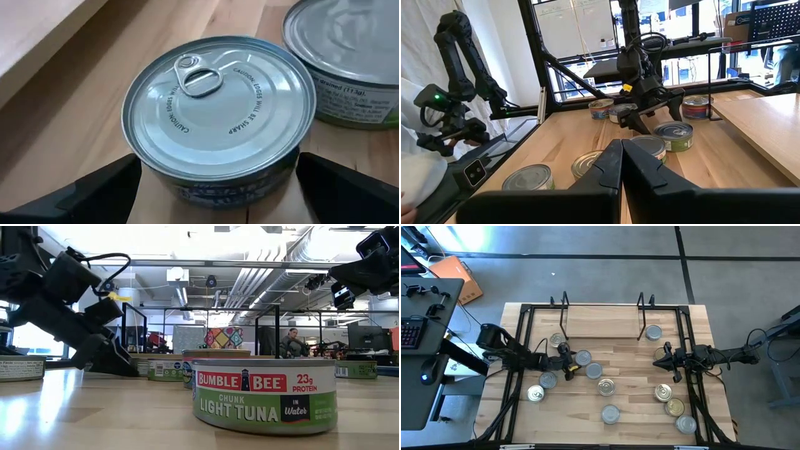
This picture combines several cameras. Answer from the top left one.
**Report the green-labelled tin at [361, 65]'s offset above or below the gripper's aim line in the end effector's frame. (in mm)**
up: 45 millimeters

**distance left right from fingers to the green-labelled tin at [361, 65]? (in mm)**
right: 60 millimeters

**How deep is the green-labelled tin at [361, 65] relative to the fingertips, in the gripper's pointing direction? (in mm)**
8 millimeters

